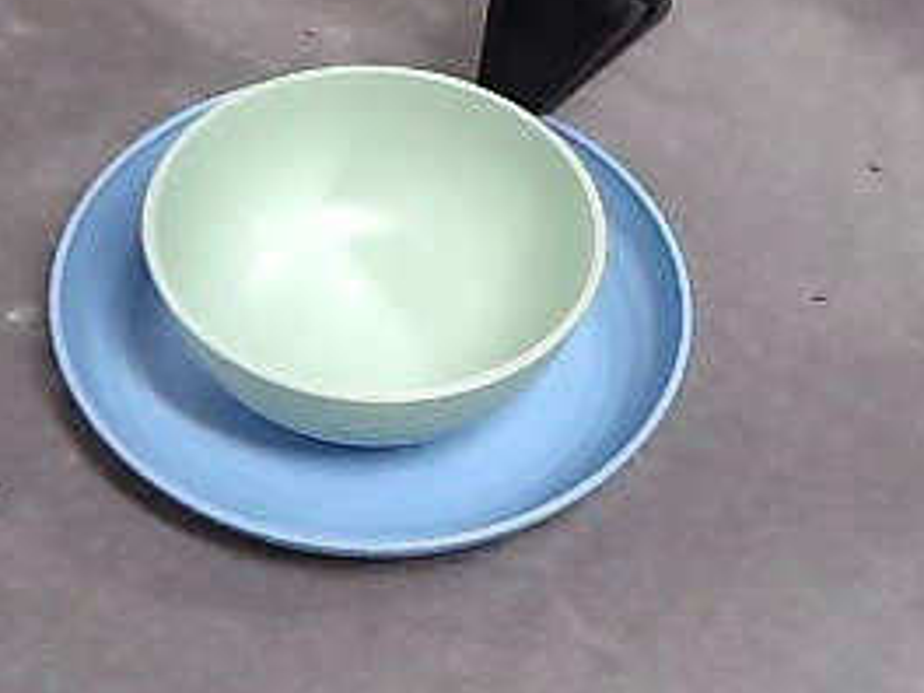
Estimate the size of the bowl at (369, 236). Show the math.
Actual size ≈ 13.7 cm
Opposite edges: (145, 255), (603, 255)
Size in the image = 603 − 145 = 458 px
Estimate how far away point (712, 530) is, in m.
0.493
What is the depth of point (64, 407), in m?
0.492
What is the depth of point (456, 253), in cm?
52.5
